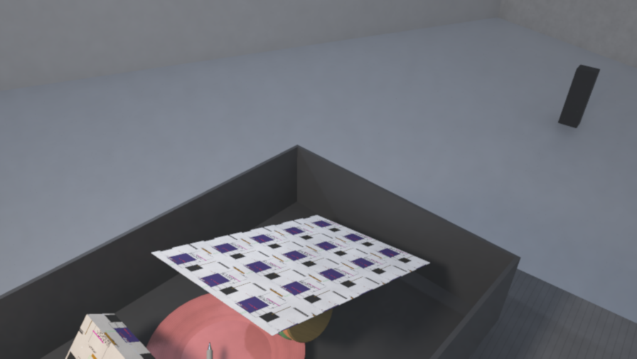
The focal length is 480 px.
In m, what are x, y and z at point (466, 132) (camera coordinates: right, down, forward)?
(0.824, -0.260, 2.695)

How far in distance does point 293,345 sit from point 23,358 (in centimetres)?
33.0

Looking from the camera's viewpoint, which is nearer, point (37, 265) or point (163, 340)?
point (163, 340)

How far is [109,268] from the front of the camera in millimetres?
632

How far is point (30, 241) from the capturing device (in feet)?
6.124

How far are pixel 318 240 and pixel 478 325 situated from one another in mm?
235

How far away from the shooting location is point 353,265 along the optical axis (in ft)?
2.025

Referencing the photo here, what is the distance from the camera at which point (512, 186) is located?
7.462ft

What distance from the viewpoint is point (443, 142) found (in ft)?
8.514

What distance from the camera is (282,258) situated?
0.605 meters

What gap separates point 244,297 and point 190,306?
199 mm

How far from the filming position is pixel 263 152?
246.1 centimetres

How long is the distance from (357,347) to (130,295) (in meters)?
0.324

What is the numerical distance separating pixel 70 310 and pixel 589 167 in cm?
248.4

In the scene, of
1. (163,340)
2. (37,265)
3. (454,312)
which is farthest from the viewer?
(37,265)

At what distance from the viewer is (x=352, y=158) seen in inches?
95.91

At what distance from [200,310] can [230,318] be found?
4.3cm

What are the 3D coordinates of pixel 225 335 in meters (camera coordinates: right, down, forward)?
(-0.123, 0.207, 0.640)

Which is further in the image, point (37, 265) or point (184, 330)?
point (37, 265)

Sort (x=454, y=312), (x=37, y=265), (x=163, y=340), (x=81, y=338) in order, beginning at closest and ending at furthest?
1. (x=81, y=338)
2. (x=163, y=340)
3. (x=454, y=312)
4. (x=37, y=265)

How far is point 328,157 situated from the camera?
243.5 cm

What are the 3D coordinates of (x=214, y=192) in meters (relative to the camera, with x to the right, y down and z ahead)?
(-0.156, 0.020, 0.721)
